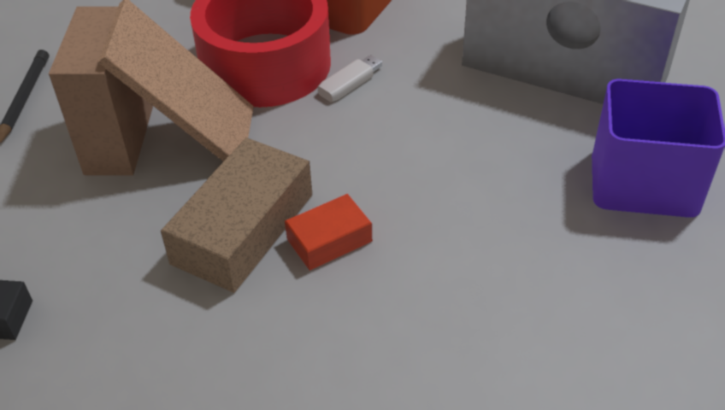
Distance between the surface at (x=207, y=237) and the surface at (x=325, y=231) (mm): 69
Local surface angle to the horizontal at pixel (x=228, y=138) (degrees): 52
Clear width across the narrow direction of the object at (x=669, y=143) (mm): 53
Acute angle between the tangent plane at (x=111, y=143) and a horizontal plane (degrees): 90
